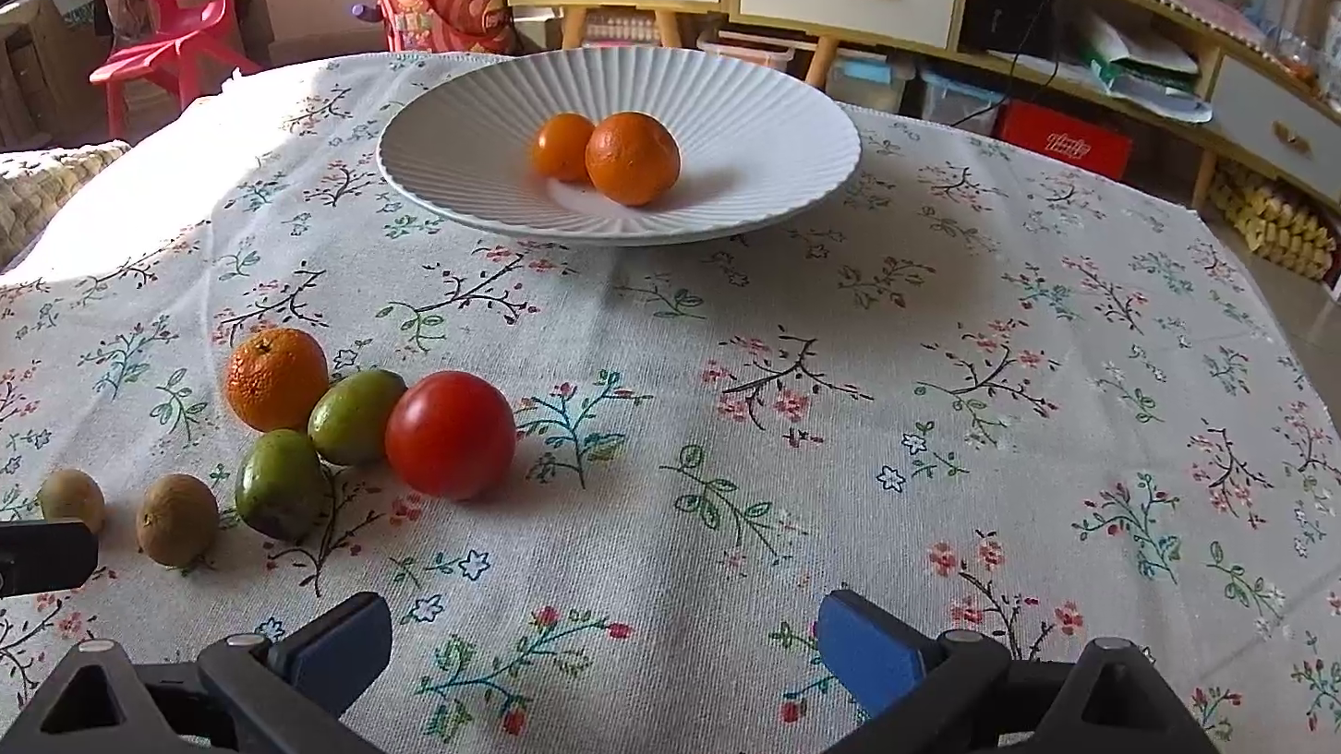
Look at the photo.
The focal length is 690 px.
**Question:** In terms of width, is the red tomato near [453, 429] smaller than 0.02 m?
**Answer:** no

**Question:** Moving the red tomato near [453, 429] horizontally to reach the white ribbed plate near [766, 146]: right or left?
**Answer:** right

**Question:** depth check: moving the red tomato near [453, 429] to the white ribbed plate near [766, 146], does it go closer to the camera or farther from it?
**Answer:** farther

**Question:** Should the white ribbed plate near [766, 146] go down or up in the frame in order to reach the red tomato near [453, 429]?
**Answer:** down

